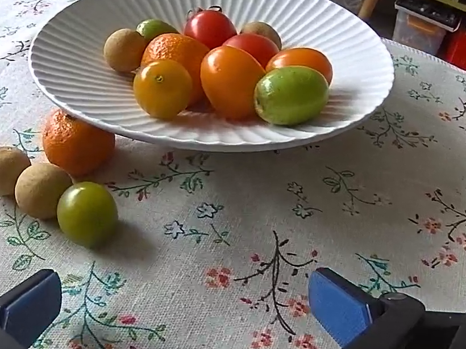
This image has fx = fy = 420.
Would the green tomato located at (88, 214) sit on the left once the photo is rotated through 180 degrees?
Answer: No.
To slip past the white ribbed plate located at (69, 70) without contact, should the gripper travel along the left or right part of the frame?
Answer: Right.
